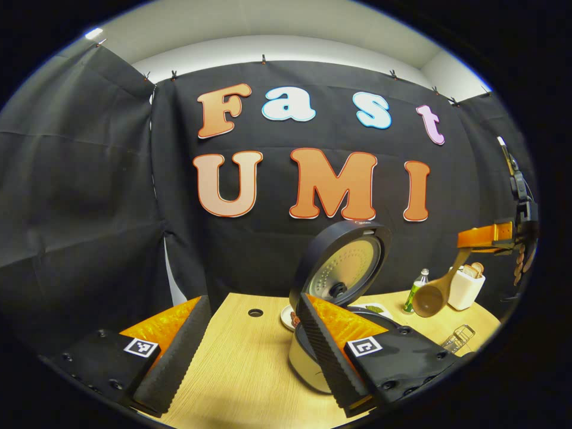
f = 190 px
**What depth would a depth sensor at the camera report for the point at <318, 281>? Report lengths in centimeters.**
34.2cm

**please estimate depth for the point at <140, 169>
Report lengths in centimeters.**
66.2cm

**Given the point at <107, 176> and the point at <122, 163>, return the one closer to the camera.**
the point at <107, 176>

**Which lies at the greater depth: the point at <215, 267> or the point at <267, 196>?**
the point at <215, 267>

**how far away is the point at <318, 281> from the point at <337, 335>
Report lengths in centimeters.**
26.8cm

**I want to know how far the point at <337, 335> is from the camera. Report lengths in centimeters.**
8.5cm

